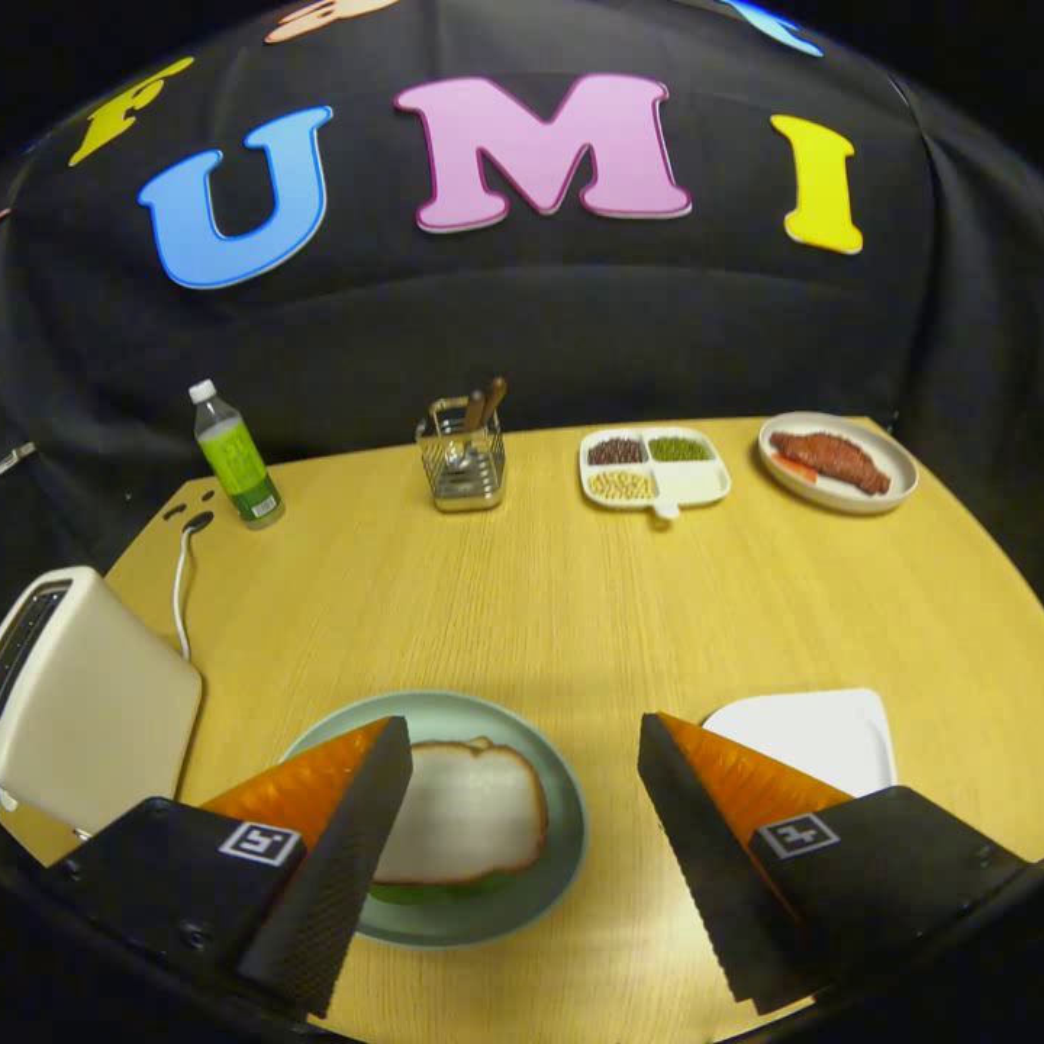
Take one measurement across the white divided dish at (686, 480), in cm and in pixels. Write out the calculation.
Real span ≈ 16.6 cm
Opposite edges: (579, 472), (728, 472)
Span in pixels = 728 - 579 = 149 px
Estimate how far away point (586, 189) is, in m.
0.437
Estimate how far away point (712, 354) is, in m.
0.616
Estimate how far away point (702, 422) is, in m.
0.632
